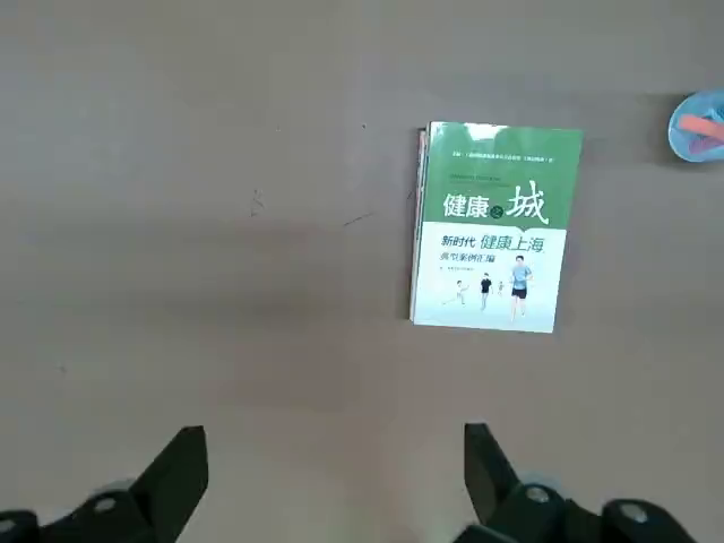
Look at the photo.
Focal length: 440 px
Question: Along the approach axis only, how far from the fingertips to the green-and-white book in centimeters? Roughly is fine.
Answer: 37 cm

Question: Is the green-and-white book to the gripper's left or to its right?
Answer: Right

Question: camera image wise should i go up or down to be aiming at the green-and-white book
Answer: Up

